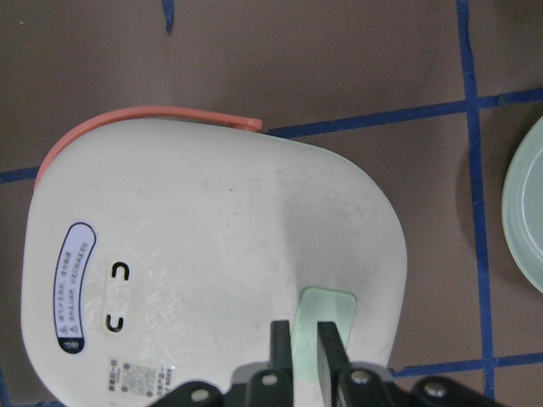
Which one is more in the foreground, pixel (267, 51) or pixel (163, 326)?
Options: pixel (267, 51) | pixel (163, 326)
pixel (163, 326)
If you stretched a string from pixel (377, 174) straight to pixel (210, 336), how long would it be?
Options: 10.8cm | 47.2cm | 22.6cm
22.6cm
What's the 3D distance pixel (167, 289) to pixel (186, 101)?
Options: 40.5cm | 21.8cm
21.8cm
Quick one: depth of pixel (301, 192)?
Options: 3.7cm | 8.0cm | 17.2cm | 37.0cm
17.2cm
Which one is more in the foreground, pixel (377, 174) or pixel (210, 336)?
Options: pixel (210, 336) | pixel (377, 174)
pixel (210, 336)
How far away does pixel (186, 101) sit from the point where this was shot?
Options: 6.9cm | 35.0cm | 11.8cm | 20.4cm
35.0cm
